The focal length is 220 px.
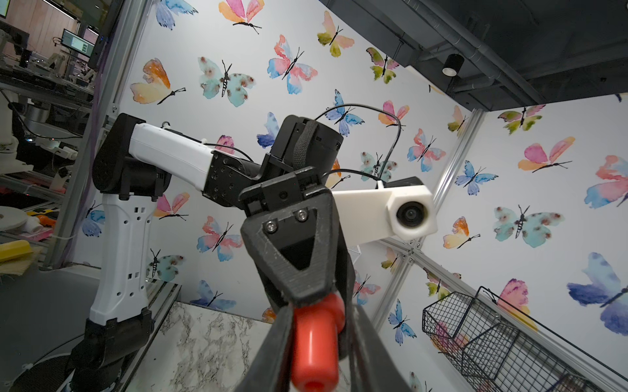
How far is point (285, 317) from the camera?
0.278 ft

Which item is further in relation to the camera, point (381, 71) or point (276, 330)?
point (381, 71)

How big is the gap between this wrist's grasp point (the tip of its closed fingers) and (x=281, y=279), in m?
0.02

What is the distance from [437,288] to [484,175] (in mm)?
382

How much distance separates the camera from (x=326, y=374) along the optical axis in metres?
0.07

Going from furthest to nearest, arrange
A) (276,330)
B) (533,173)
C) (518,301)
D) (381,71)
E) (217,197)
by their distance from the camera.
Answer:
(381,71), (533,173), (518,301), (217,197), (276,330)

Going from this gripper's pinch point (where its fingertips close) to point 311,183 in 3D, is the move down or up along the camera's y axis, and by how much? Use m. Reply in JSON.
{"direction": "up", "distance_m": 0.058}

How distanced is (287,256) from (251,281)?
715 millimetres

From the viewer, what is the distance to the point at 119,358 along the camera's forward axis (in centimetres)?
36.3

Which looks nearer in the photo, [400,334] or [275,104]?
[275,104]

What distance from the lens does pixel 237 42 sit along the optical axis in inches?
23.77

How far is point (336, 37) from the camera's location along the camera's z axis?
2.232 ft

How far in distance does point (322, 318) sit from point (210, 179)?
0.23m

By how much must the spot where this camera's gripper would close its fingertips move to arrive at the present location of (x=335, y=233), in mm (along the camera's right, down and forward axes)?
(11, -30, 28)

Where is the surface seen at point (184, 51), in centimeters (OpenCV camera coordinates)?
(-33.9, -34.8, 56.9)

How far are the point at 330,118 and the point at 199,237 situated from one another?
0.55 metres

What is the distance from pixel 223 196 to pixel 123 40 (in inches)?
20.71

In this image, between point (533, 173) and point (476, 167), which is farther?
point (476, 167)

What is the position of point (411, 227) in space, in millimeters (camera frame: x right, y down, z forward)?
(71, 22, 162)

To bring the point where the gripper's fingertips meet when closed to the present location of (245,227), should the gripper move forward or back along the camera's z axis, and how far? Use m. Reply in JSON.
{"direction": "forward", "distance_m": 0.042}

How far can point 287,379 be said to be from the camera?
76 millimetres

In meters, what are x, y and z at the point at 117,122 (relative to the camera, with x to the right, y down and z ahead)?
(-0.300, -0.101, 0.332)

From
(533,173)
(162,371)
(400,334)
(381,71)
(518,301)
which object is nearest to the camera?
(162,371)

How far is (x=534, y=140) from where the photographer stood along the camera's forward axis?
0.62m

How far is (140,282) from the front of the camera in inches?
14.70

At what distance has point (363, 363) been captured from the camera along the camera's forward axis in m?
0.07

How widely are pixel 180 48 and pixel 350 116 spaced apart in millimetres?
512
